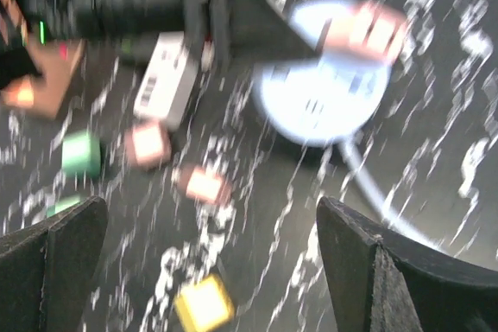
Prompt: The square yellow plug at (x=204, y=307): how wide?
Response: Side to side, the width of the square yellow plug at (x=204, y=307) is about 4.9 centimeters.

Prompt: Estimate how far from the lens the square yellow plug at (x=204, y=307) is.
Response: In this image, the depth of the square yellow plug at (x=204, y=307) is roughly 34.8 centimeters.

